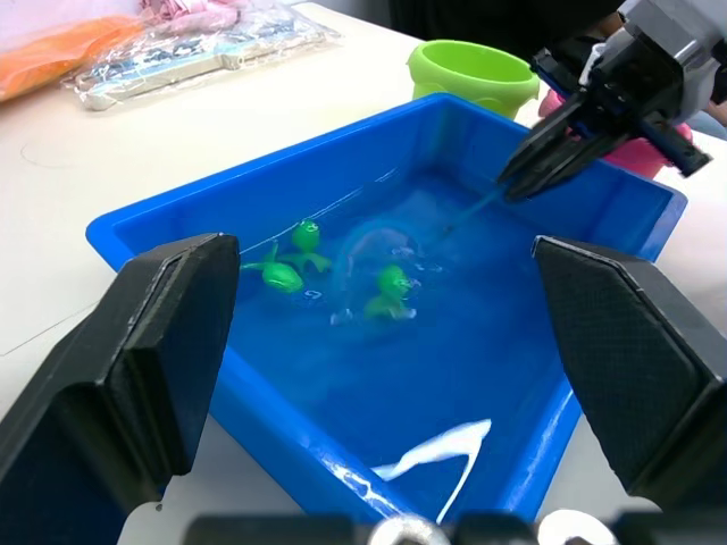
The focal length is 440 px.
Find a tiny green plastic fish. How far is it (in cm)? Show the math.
Location: (307, 235)
Endpoints: (300, 272), (320, 232)
Size in the image = √((320 - 300)² + (272 - 232)²) = 45 px
Real size ≈ 2.8 cm
Depth = focal length × real size / size in the image = 440 × 2.8 / 45 = 27.4 cm
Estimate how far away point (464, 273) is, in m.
0.28
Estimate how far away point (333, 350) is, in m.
0.23
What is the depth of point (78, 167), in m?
0.36
